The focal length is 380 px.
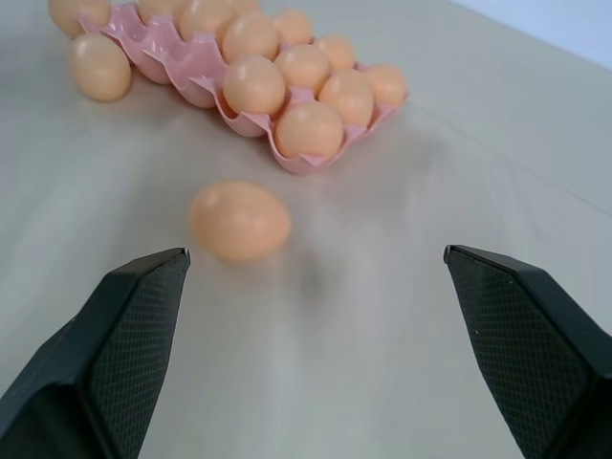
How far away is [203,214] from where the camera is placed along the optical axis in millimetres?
184

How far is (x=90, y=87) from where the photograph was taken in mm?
256

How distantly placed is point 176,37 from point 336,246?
214mm

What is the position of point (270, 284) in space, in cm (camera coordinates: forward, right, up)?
(18.7, -1.5, -2.7)

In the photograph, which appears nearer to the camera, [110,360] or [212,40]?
[110,360]

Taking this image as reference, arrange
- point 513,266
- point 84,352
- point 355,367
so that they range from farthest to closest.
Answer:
1. point 355,367
2. point 513,266
3. point 84,352

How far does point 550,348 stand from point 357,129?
20.8 centimetres

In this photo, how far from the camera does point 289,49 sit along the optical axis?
0.28 metres

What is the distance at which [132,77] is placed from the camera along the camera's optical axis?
296 mm

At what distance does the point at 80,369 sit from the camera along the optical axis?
55 mm

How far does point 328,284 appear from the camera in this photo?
0.19m

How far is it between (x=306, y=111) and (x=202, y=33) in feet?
0.38

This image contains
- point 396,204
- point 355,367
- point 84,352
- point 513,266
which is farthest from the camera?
point 396,204

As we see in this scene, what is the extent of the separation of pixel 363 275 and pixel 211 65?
0.585 feet

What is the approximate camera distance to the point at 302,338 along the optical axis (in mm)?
169

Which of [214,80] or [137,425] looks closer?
[137,425]

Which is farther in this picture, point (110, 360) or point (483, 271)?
point (483, 271)

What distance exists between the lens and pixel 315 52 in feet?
0.91

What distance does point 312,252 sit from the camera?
0.672ft

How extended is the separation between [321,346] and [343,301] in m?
0.03

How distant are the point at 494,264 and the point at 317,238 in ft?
0.45

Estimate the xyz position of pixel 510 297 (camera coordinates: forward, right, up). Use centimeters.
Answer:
(7.4, 4.1, -1.3)

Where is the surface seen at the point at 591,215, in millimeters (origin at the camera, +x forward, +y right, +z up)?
(265, 205, 10)
